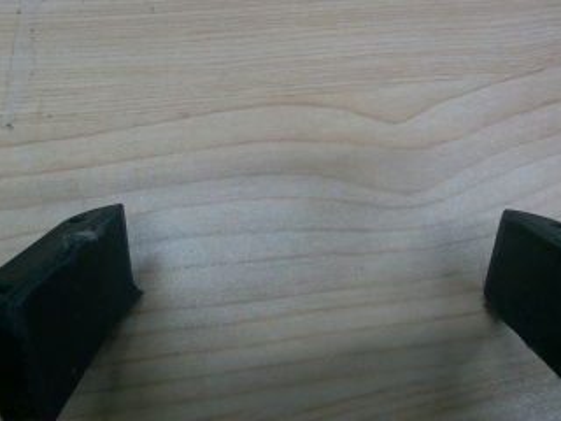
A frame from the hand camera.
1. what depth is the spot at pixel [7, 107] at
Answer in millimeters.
121 mm
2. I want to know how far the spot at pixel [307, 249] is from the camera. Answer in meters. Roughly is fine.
0.10 m
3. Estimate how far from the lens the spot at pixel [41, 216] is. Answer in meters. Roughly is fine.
0.11 m
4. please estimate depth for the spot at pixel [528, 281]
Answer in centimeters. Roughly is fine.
7 cm
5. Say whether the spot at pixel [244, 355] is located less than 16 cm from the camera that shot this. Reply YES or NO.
YES
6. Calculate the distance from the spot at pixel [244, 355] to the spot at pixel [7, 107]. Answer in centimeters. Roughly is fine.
11 cm
